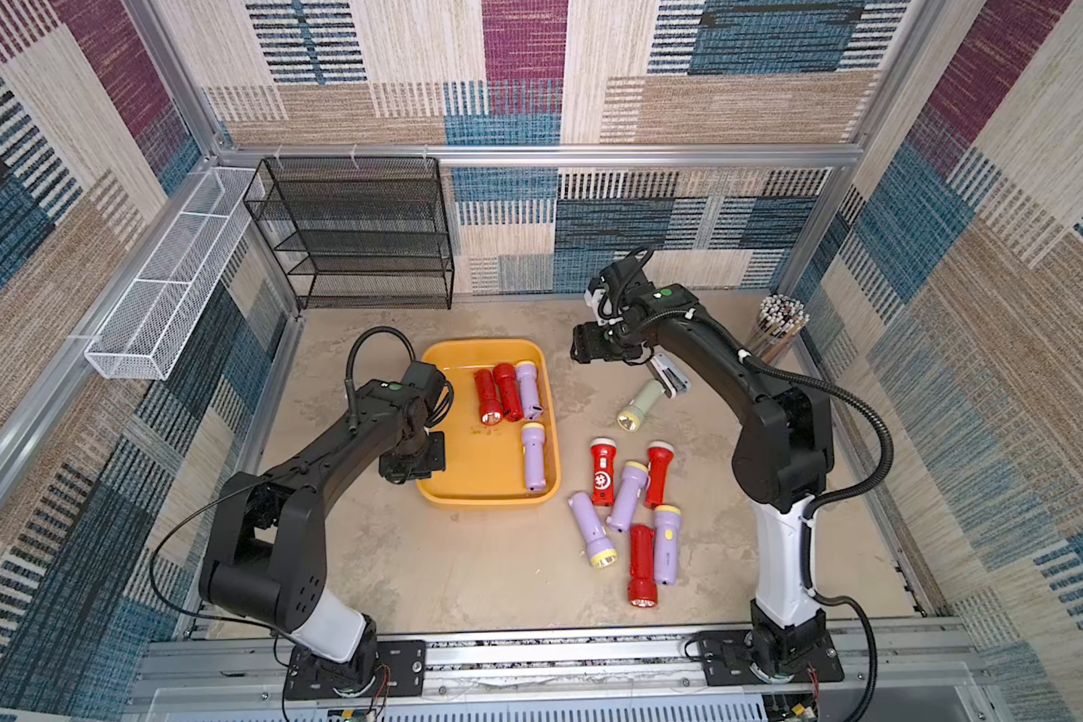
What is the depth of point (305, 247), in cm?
111.0
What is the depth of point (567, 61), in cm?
84.6
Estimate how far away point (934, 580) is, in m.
0.834
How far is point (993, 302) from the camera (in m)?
0.708
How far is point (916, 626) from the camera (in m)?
0.791
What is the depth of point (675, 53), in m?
0.837
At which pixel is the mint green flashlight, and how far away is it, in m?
(629, 419), 0.980 m
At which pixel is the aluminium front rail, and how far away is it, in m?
(947, 679), 0.738 m
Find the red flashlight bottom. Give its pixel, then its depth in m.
(642, 587), 0.791 m
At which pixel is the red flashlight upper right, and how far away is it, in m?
(658, 455), 0.926 m
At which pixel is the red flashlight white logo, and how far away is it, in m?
(603, 451), 0.936 m
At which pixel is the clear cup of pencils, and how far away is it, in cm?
(781, 317), 92.8 cm
